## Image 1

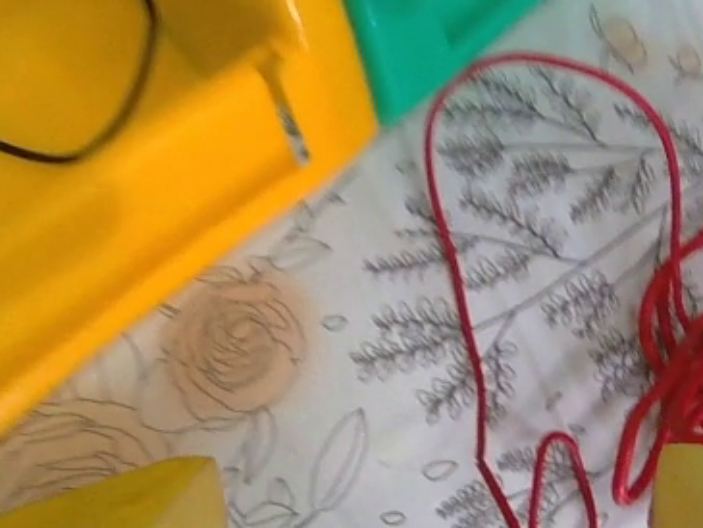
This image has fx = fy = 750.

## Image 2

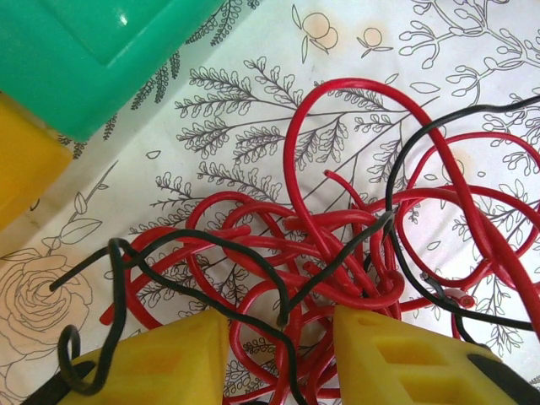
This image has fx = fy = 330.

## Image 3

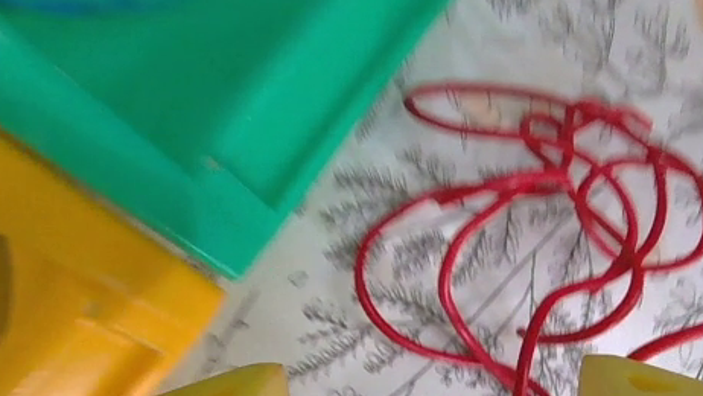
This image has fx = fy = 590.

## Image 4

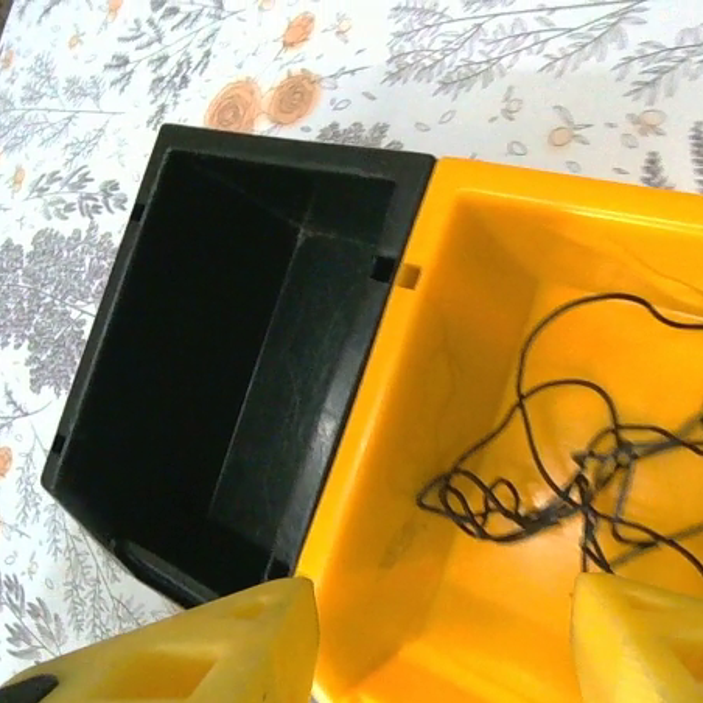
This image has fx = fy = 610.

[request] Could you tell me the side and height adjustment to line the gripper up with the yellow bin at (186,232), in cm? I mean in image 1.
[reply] Left 3.9 centimeters / up 1.8 centimeters.
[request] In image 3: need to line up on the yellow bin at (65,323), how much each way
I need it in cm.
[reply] Left 5.8 centimeters / up 1.0 centimeters.
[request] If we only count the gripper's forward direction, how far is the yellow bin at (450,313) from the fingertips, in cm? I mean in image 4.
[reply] About 9.7 centimeters.
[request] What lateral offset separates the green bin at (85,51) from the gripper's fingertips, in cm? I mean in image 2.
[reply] Left 3.6 centimeters.
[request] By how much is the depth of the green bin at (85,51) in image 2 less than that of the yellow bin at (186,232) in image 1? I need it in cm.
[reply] 5.6 centimeters.
